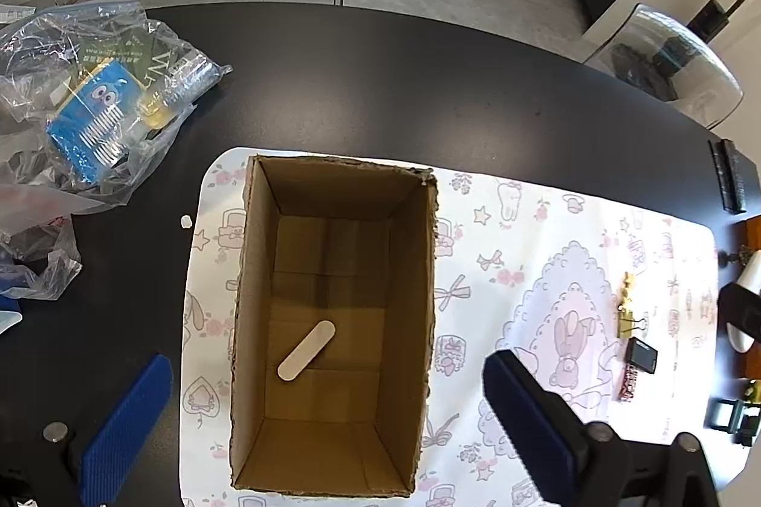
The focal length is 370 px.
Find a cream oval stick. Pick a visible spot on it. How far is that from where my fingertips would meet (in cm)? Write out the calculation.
Where the fingertips would meet: pixel (326, 341), depth ~ 13.1 cm
Cream oval stick: pixel (324, 331), depth ~ 31.3 cm
Forward = object depth - fingertip depth = 31.3 - 13.1 = 18.2 cm
Right of the fingertips ~ -0.3 cm
Down from the fingertips ~ 4.0 cm
Distance = sqrt(forward**2 + right**2 + down**2) = sqrt(18.2**2 + (-0.3)**2 + 4.0**2) = 18.6 cm
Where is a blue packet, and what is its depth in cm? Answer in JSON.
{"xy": [92, 124], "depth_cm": 31.9}
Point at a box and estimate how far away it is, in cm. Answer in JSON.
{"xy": [337, 244], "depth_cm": 33.0}
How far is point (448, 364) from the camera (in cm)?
32.5
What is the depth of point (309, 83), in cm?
36.2
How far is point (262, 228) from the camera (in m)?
0.245
